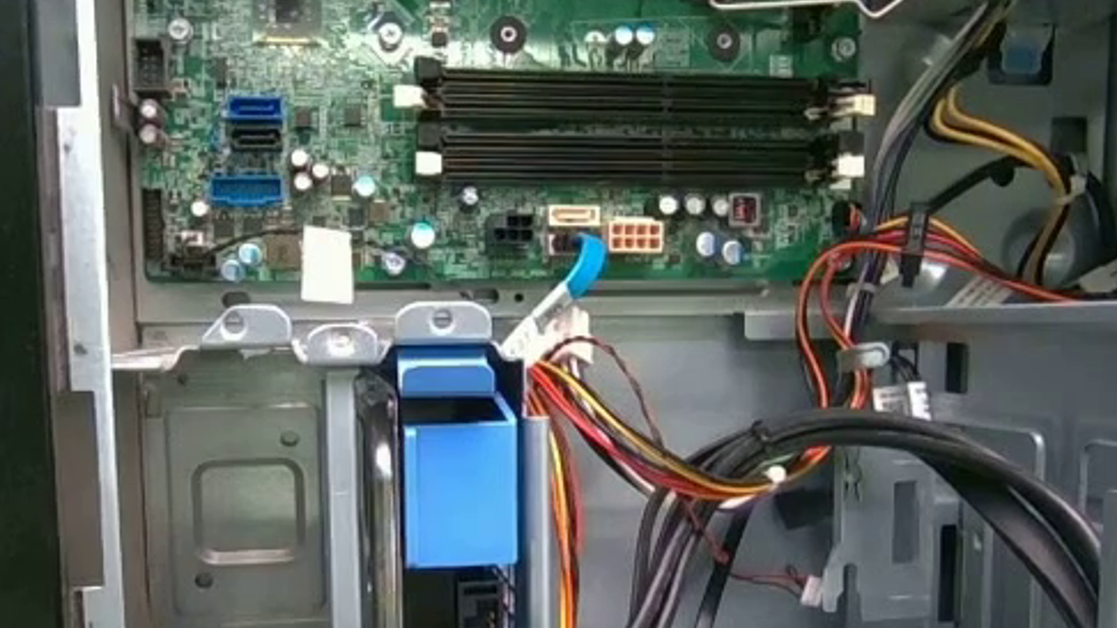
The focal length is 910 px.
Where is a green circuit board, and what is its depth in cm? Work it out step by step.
Location: (290, 1)
Edge pixels: (132, 60), (856, 60)
Size in the image = 856 - 132 = 724 px
True size ≈ 24.5 cm
Depth = focal length · true size / size in the image = 910 · 24.5 / 724 = 30.8 cm
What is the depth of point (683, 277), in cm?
31.7
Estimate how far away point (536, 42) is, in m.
0.30
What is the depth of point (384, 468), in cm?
17.1
